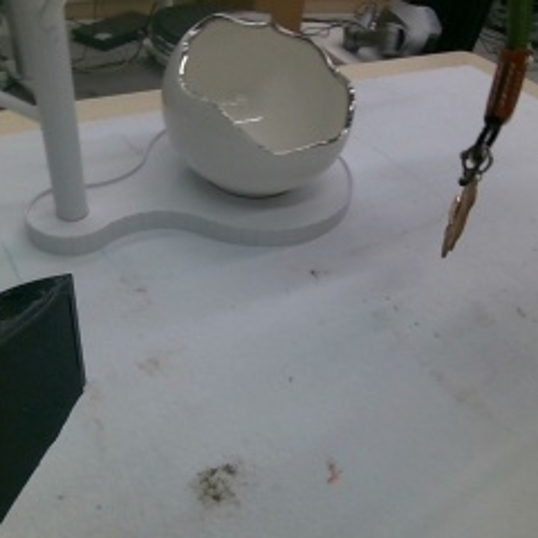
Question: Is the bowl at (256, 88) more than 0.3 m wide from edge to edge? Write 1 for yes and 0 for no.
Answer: 0

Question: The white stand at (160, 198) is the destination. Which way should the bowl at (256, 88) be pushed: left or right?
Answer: Left

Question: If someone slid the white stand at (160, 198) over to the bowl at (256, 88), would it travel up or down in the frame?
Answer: Up

